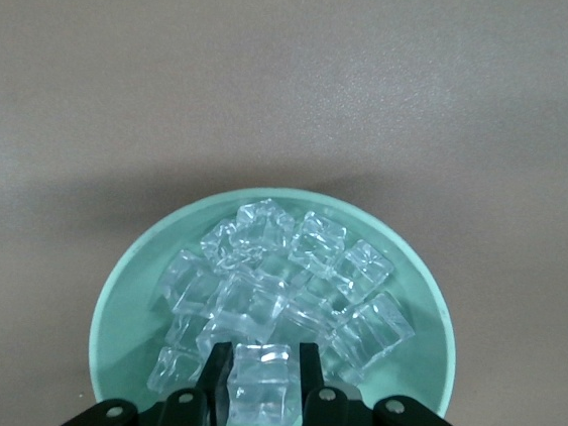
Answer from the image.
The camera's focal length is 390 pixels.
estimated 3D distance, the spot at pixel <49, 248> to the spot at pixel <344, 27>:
17.7 cm
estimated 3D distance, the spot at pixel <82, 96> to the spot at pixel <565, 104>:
22.2 cm
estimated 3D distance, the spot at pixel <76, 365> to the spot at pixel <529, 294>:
23.6 cm
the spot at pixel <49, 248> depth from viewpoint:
19.6 cm
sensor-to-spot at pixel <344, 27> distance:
17.4 cm
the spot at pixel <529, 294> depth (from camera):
18.9 cm
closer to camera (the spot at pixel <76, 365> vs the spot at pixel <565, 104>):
the spot at pixel <565, 104>
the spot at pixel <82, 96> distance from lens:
18.4 cm
